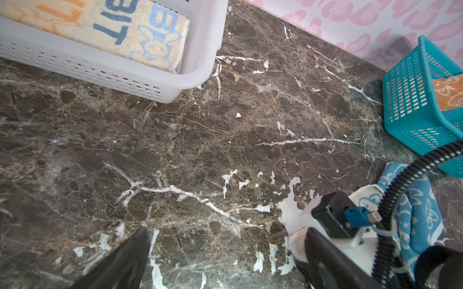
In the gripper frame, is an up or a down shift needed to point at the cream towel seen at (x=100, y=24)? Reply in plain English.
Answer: Move the gripper up.
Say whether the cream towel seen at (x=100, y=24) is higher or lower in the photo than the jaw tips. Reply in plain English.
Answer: The cream towel seen at (x=100, y=24) is higher in the photo.
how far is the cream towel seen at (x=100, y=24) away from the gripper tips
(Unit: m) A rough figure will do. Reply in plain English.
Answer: Estimated at 0.29 m.
